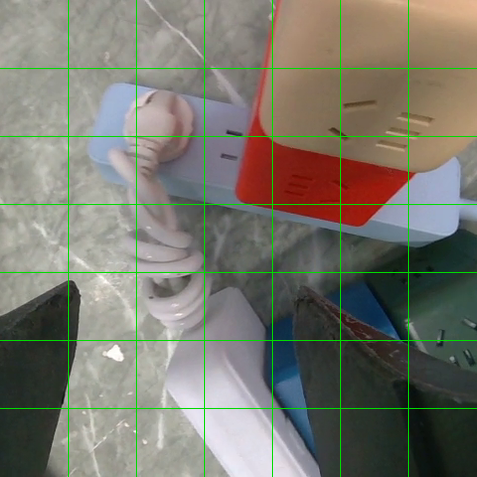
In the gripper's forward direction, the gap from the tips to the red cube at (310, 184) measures 3.4 cm.
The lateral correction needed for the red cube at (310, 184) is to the right.
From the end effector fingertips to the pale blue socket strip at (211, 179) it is 6.5 cm.
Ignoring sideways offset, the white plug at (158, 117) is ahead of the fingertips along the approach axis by 6.9 cm.
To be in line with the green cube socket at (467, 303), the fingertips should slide 11.8 cm right.
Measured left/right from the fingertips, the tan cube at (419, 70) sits 5.0 cm right.
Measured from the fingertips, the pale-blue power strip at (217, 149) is 7.8 cm away.
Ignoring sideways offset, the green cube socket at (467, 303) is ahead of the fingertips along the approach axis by 1.4 cm.
